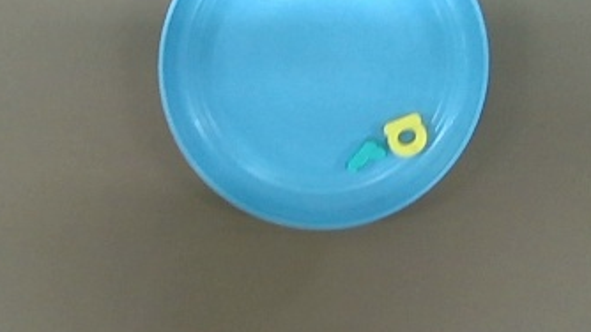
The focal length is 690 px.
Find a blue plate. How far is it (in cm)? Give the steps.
Position in the image: (326, 25)
Edge pixels: (160, 64), (487, 64)
Span in pixels = 487 - 160 = 327 px
Actual span ≈ 19.4 cm
Distance from the camera = focal length × actual span / span in pixels = 690 × 19.4 / 327 = 40.9 cm
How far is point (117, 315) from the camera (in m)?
0.533
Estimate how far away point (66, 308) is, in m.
0.536
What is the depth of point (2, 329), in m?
0.551
